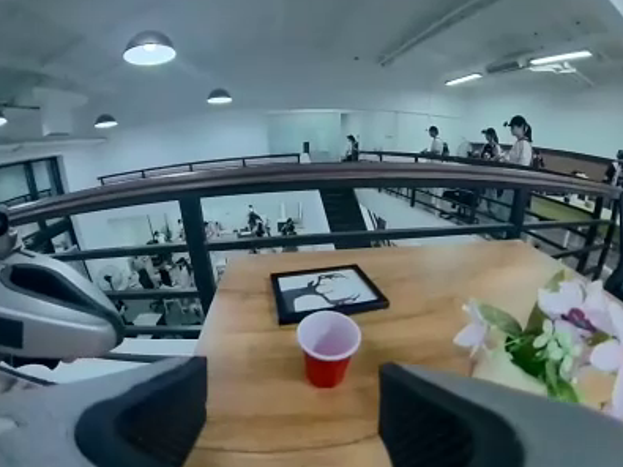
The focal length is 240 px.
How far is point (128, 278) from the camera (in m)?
5.139
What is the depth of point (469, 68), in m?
4.013
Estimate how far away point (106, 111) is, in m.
4.134
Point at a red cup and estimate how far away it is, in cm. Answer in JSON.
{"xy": [330, 336], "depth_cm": 29.8}
